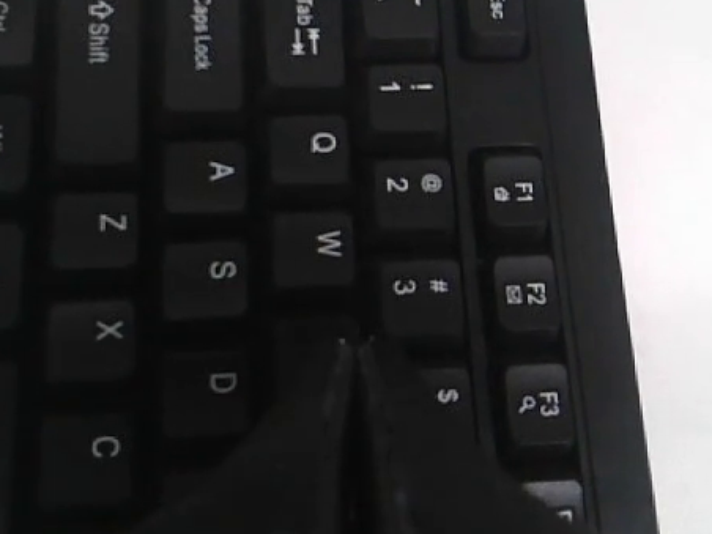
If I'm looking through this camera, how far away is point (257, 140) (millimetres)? 142 mm.
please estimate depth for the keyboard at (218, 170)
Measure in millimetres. 139 mm.
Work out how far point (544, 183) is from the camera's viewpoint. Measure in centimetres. 14.5 cm.
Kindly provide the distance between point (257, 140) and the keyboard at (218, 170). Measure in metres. 0.009 m.
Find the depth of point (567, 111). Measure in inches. 5.9 in.
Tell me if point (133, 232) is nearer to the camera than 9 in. Yes.
